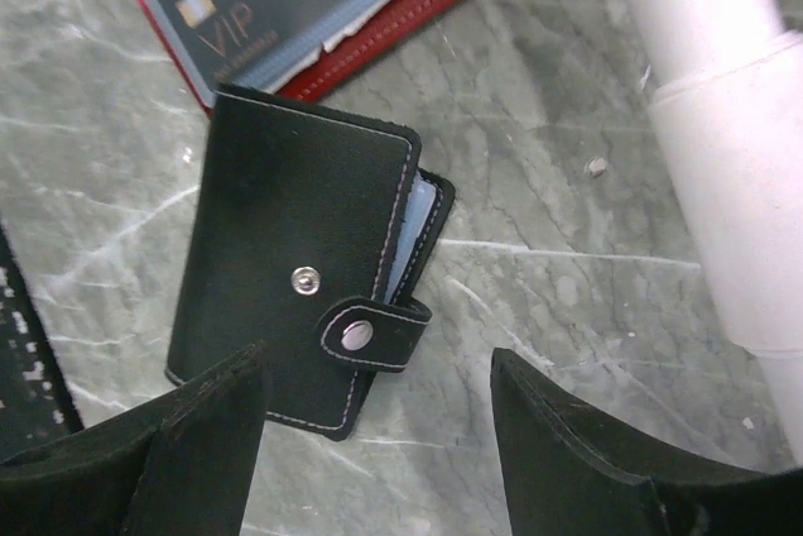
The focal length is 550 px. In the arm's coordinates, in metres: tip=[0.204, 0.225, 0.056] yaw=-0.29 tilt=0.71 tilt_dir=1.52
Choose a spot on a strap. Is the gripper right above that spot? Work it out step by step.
Strap: at (374, 333)
Going straight down, the gripper lands at: (389, 343)
Error right in the image: about -0.004 m
Error up in the image: about 0.004 m
Image right, in the arm's axes = (cos(yaw), sin(yaw)) = (cos(-0.29), sin(-0.29)) = (0.958, -0.286)
Image up, in the arm's axes = (-sin(yaw), cos(yaw)) = (0.286, 0.958)
Move = error right * image right + error up * image up = -0.004 * (0.958, -0.286) + 0.004 * (0.286, 0.958) = (-0.003, 0.005) m
New position = tip + move = (0.204, 0.225) + (-0.003, 0.005) = (0.201, 0.230) m
Distance to move = sqrt((-0.003)^2 + 0.005^2) = 0.006 m
Lined up (within 0.02 m)? 0.006 < 0.02, so yes
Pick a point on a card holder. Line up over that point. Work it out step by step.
Card holder: at (288, 261)
Going straight down, the gripper lands at: (389, 343)
Error right in the image: about -0.034 m
Error up in the image: about 0.023 m
Image right, in the arm's axes = (cos(yaw), sin(yaw)) = (cos(-0.29), sin(-0.29)) = (0.958, -0.286)
Image up, in the arm's axes = (-sin(yaw), cos(yaw)) = (0.286, 0.958)
Move = error right * image right + error up * image up = -0.034 * (0.958, -0.286) + 0.023 * (0.286, 0.958) = (-0.026, 0.032) m
New position = tip + move = (0.204, 0.225) + (-0.026, 0.032) = (0.178, 0.257) m
Distance to move = sqrt((-0.026)^2 + 0.032^2) = 0.041 m
Already lined up (within 0.02 m)? 0.041 >= 0.02, so no
